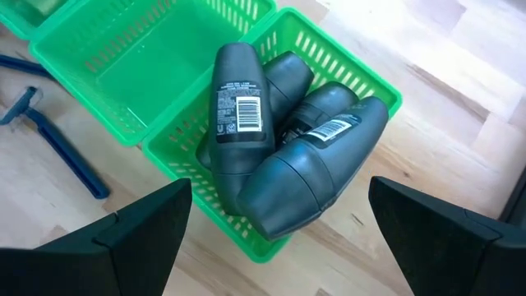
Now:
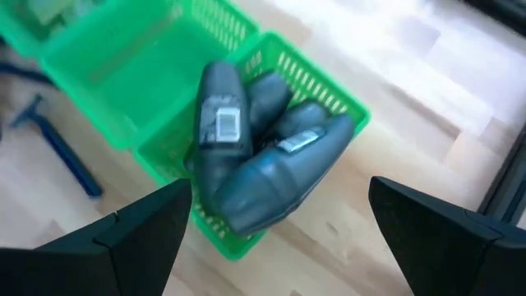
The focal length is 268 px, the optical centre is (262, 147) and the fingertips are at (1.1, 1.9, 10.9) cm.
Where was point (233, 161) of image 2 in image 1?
[255, 154]
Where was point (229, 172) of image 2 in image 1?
[252, 166]
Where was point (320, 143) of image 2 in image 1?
[355, 132]
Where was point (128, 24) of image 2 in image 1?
[128, 5]
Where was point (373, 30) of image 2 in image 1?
[393, 7]
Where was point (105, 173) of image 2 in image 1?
[112, 171]
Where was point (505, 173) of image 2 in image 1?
out of view
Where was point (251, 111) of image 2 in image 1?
[271, 98]
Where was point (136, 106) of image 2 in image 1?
[141, 97]
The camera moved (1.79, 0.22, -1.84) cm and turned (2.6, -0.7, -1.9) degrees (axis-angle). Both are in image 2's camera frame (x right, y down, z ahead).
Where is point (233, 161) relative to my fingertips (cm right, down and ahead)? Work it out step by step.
Match in image 1: (255, 154)
Lens distortion: small
Without the rotation = (255, 154) rotated by (-2.6, 0.7, 1.9) degrees = (258, 166)
Parallax in x = 258 − 233 = 25 px
Pixels from centre = 258 − 262 = -4 px
Depth = (focal length × move right − pixels from centre × move ahead) ÷ parallax = (268 × 1.79 − (-4) × (-1.84)) ÷ 25 = (479.72 − 7.36) ÷ 25 = 472.36 ÷ 25 = 18.9 cm
Right of the camera = (x − centre x) × depth ÷ focal length = (233 − 262) × 18.9 ÷ 268 = -2.0 cm
Down from the camera = (y − centre y) × depth ÷ focal length = (161 − 147) × 18.9 ÷ 268 = 1.0 cm
From the fingertips = (right, down, depth) − fingertips = (-2.0, 1.0, 18.9) − (1.1, 1.9, 10.9) = (-3.1, -0.9, 8.0) cm
Between the fingers? no
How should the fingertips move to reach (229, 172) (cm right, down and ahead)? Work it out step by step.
Match in image 1: (252, 166)
Lens distortion: small
Without the rotation = (252, 166) rotated by (-2.6, 0.7, 1.9) degrees = (254, 178)
Parallax in x = 254 − 229 = 25 px
Pixels from centre = 254 − 262 = -8 px
Depth = (focal length × move right − pixels from centre × move ahead) ÷ parallax = (268 × 1.79 − (-8) × (-1.84)) ÷ 25 = (479.72 − 14.72) ÷ 25 = 465 ÷ 25 = 18.6 cm
Right of the camera = (x − centre x) × depth ÷ focal length = (229 − 262) × 18.6 ÷ 268 = -2.3 cm
Down from the camera = (y − centre y) × depth ÷ focal length = (172 − 147) × 18.6 ÷ 268 = 1.7 cm
From the fingertips = (right, down, depth) − fingertips = (-2.3, 1.7, 18.6) − (1.1, 1.9, 10.9) = (-3.4, -0.2, 7.7) cm
Between the fingers? no
